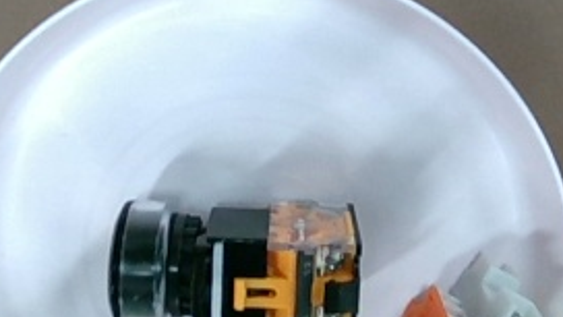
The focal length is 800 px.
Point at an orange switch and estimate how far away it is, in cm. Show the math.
Position in the image: (241, 274)
Edge pixels: (108, 268), (358, 276)
Apparent size = sqrt((358 - 108)^2 + (276 - 268)^2) = 250 px
Actual size ≈ 6.6 cm
Depth = focal length * actual size / apparent size = 800 * 6.6 / 250 = 21.1 cm
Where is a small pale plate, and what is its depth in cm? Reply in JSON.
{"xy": [241, 77], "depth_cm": 23.4}
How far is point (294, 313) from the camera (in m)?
0.210
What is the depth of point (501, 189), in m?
0.235
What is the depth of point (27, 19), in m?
0.237
